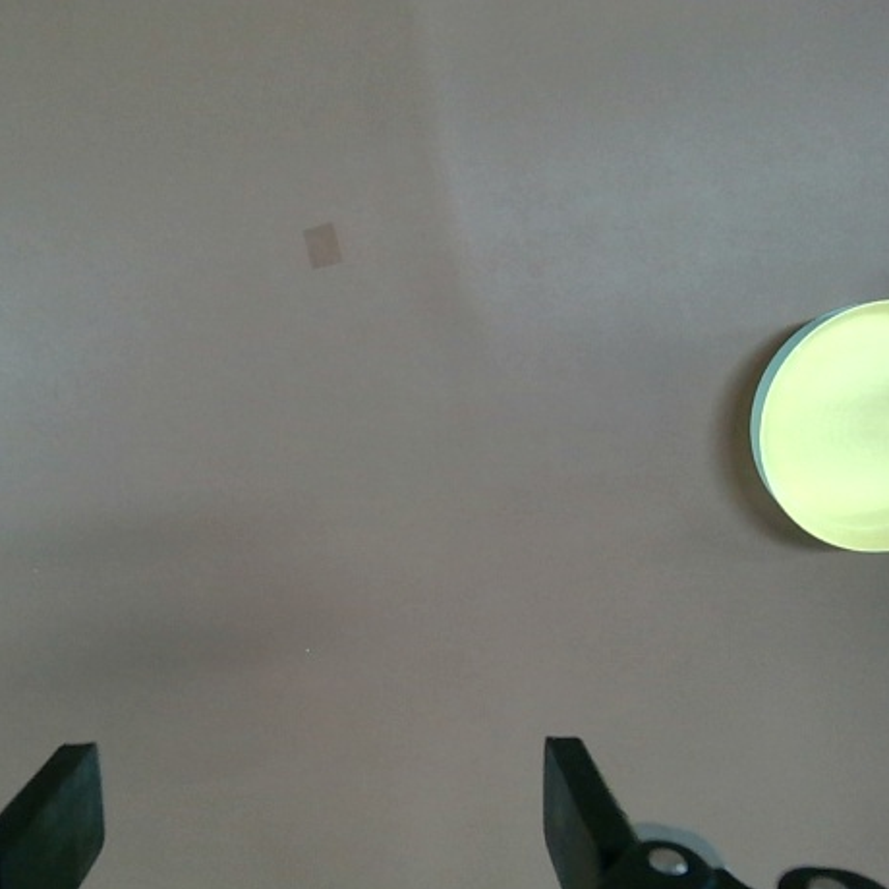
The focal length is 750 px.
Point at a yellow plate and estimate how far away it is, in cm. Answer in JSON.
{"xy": [866, 424], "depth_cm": 57.6}
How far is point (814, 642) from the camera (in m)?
0.60
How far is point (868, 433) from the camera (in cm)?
57.7
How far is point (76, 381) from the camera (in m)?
0.58
